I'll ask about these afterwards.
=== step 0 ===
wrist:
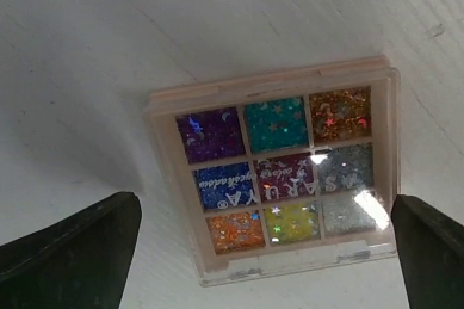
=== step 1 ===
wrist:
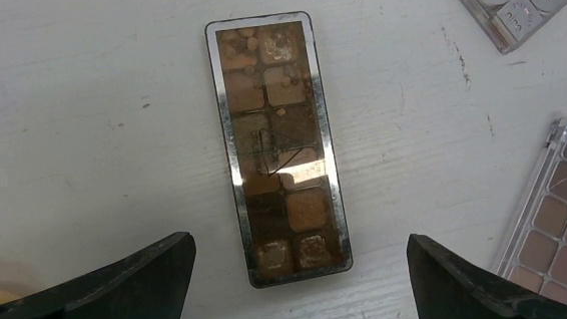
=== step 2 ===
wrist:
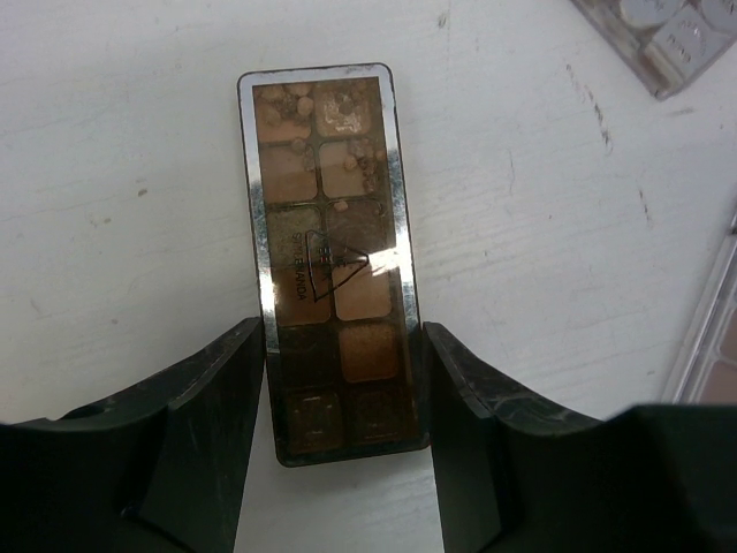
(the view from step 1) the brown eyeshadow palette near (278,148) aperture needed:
52 millimeters.
